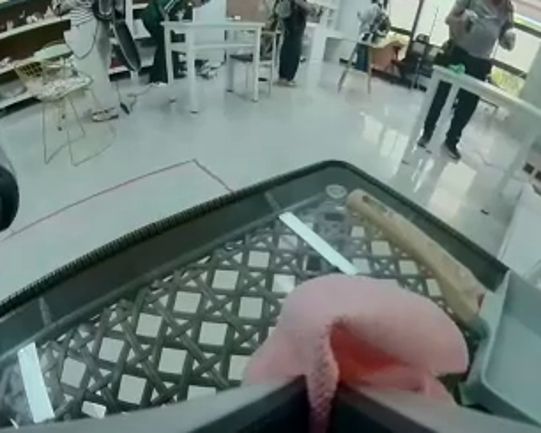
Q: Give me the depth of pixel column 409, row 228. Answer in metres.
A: 0.226 metres.
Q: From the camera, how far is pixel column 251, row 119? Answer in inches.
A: 93.3 inches.
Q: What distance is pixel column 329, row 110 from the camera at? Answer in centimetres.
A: 274.5 centimetres.
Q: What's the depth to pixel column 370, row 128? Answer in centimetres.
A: 248.2 centimetres.
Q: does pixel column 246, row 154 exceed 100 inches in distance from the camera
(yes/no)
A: No.
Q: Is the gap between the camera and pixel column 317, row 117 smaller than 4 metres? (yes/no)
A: Yes.
